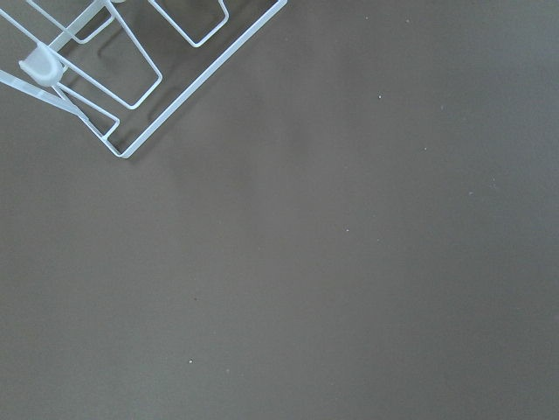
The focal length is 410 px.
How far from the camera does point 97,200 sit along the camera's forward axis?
40.9cm

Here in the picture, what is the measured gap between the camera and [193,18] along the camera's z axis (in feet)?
1.315

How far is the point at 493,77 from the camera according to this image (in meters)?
0.387

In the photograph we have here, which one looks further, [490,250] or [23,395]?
[23,395]

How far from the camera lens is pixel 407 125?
39.2 cm

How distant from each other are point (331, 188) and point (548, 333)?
24.8cm

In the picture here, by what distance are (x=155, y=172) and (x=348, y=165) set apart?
19.1 cm

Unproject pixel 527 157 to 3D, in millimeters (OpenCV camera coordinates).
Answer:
(235, -53, 385)

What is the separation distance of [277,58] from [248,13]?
5.2cm

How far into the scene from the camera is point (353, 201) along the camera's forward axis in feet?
1.296

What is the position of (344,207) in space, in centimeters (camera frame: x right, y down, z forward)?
(6.3, -0.4, 39.6)

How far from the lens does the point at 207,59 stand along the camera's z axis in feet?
1.316

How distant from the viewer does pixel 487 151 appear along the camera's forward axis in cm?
38.8

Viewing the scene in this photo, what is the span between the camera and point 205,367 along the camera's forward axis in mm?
405

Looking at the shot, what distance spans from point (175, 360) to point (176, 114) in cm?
24.6

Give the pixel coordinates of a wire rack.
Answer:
(114, 80)
